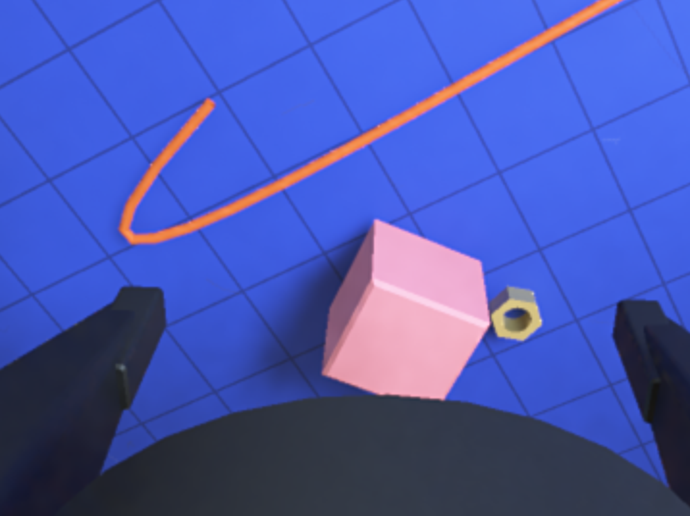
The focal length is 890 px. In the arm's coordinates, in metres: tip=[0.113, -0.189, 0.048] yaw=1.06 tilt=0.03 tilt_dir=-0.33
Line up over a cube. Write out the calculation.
Cube: at (405, 316)
Where the gripper would land: (394, 86)
Error right in the picture ≈ 0.005 m
Error up in the picture ≈ -0.060 m
Picture right, in the arm's axes = (cos(yaw), sin(yaw)) = (cos(1.06), sin(1.06)) = (0.489, 0.872)
Picture up, in the arm's axes = (-sin(yaw), cos(yaw)) = (-0.872, 0.489)
Move = error right × picture right + error up × picture up = 0.005 × (0.489, 0.872) + (-0.060) × (-0.872, 0.489) = (0.055, -0.025) m
Goal = tip + move = (0.113, -0.189) + (0.055, -0.025) = (0.168, -0.214) m
Length of the move = √(0.055² + (-0.025)²) = 0.060 m
Lined up before the move (within 0.02 m)? 0.060 ≥ 0.02, so no
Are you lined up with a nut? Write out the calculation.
Nut: at (515, 324)
Where the gripper would land: (394, 86)
Error right in the picture ≈ 0.046 m
Error up in the picture ≈ -0.088 m
Picture right, in the arm's axes = (cos(yaw), sin(yaw)) = (cos(1.06), sin(1.06)) = (0.489, 0.872)
Picture up, in the arm's axes = (-sin(yaw), cos(yaw)) = (-0.872, 0.489)
Move = error right × picture right + error up × picture up = 0.046 × (0.489, 0.872) + (-0.088) × (-0.872, 0.489) = (0.099, -0.003) m
Goal = tip + move = (0.113, -0.189) + (0.099, -0.003) = (0.212, -0.192) m
Length of the move = √(0.099² + (-0.003)²) = 0.099 m
Lined up (within 0.02 m)? 0.099 ≥ 0.02, so no
